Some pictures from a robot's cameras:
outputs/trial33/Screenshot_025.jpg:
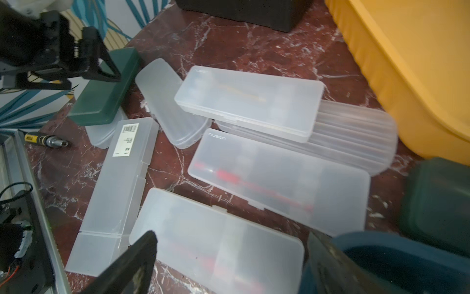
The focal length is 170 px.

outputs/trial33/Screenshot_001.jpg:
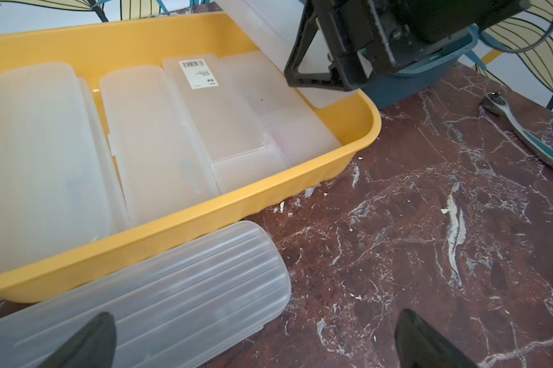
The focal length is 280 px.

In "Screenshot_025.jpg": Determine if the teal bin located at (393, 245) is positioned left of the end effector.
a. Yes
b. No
b

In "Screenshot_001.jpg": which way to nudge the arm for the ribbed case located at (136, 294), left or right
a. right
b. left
b

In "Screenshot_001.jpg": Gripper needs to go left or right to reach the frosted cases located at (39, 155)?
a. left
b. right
a

